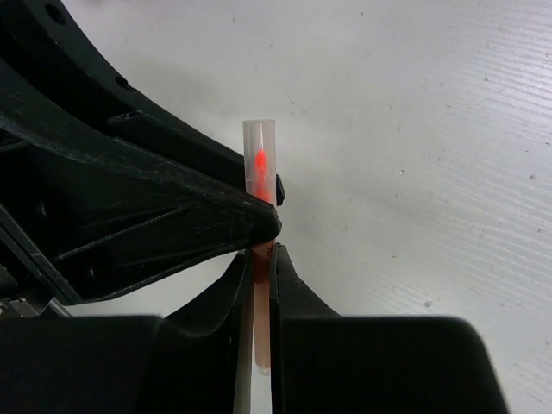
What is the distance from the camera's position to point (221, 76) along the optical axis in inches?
10.30

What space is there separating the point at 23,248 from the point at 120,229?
31 millimetres

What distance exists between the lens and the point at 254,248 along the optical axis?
13.4 centimetres

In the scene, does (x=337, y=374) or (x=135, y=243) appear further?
(x=135, y=243)

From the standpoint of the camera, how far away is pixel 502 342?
0.189 meters

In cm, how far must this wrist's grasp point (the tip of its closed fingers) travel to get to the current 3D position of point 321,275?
10.2

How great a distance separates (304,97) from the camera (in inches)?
9.05

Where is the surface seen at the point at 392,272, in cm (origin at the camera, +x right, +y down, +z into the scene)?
(7.2, 4.0, 21.5)

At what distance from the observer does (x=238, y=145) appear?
262 mm

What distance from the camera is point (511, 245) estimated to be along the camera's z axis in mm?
181

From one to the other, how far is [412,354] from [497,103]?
0.191 m

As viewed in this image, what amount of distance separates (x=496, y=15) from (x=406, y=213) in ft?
0.369

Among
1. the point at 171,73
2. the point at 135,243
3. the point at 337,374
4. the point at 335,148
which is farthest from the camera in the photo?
the point at 171,73

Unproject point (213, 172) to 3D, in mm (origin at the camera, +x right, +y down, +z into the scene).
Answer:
(-27, -15, 144)

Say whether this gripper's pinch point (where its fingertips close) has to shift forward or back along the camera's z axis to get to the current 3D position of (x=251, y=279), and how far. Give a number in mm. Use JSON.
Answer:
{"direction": "back", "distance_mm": 47}

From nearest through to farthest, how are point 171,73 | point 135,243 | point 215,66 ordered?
1. point 135,243
2. point 215,66
3. point 171,73

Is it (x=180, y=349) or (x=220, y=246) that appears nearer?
(x=180, y=349)

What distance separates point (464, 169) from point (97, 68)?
0.185 m

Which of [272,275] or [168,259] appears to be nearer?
[272,275]

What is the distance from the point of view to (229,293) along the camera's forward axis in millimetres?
91

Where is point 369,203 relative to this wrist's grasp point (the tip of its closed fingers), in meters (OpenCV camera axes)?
(0.064, -0.023, 0.068)

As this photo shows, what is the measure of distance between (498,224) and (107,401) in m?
0.205

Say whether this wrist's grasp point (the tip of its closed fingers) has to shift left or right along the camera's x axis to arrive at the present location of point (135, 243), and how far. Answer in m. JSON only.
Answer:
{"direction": "left", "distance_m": 0.048}

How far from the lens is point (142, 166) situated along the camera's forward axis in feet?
0.369

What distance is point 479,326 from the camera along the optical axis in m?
0.194

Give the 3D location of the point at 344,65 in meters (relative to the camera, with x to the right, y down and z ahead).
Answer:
(0.042, -0.091, 0.214)

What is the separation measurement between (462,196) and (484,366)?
0.182 meters
